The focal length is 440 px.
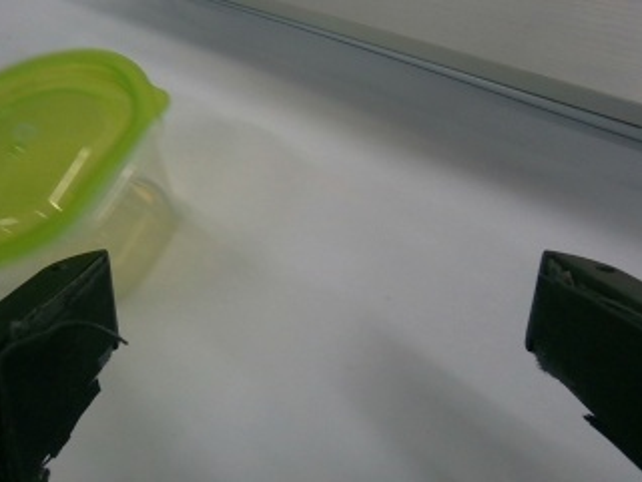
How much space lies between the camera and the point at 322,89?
22.6 centimetres

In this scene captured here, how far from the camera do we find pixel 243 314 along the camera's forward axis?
166mm

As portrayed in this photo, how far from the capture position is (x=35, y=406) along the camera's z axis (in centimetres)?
6.1

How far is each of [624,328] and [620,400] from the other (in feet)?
0.041

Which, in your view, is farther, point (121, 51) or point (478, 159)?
point (121, 51)

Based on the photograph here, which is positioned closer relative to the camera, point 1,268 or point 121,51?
point 1,268

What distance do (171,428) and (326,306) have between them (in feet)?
0.227

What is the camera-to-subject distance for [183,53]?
10.46 inches

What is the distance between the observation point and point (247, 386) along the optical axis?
0.151m

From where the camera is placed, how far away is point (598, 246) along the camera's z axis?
0.159 m

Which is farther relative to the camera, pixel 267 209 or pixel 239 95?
pixel 239 95

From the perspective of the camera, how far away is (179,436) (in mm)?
145

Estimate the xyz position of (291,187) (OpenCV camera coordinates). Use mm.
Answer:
(-13, -24, 195)

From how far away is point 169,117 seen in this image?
23.5 cm

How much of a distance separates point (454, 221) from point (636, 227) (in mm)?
60

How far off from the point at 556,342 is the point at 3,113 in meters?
0.201

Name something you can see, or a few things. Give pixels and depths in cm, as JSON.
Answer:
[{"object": "green lid", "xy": [9, 159], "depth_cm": 15.1}]

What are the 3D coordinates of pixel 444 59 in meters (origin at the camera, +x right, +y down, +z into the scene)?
(0.057, -0.084, 0.208)
